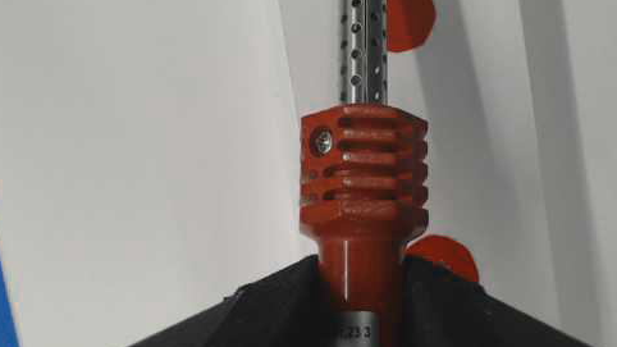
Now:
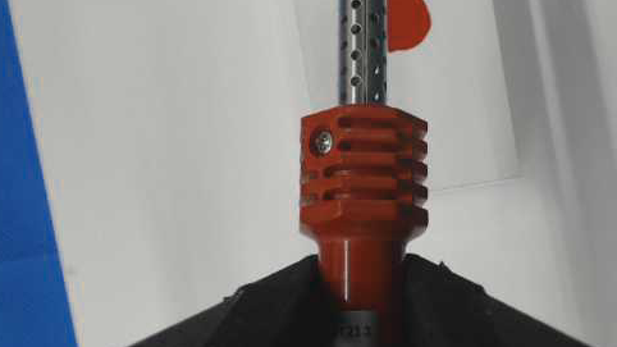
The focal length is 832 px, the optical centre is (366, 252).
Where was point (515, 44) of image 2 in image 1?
[571, 268]
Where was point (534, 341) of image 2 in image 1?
on the gripper
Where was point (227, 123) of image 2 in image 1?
out of view
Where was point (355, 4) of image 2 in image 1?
moved
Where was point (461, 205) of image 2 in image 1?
out of view
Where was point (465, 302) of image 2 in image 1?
on the gripper
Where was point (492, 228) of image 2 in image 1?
out of view
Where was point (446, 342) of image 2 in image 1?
on the gripper
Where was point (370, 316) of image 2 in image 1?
moved
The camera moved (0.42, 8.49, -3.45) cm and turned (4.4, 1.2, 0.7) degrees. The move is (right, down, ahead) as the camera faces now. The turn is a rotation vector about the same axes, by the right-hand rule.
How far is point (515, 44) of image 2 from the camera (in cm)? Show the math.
Match in image 1: (571, 268)
Lens distortion: small
Corrected for the turn = (571, 268) rotated by (-4.4, -1.2, -0.7) degrees = (554, 329)
Disparity in y = 329 - 44 = 285 px
Pixels from centre = 329 - 252 = 77 px
Depth = (focal length · move down - pixels from centre · move ahead) / disparity = (832 · 8.49 - 77 · (-3.45)) / 285 = (7063.68 - (-265.65)) / 285 = 7329.33 / 285 = 25.7 cm
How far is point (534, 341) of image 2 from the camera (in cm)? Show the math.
Match in image 1: it moves with the camera, so can't triangulate
Depth by eye ≈ 9.8 cm
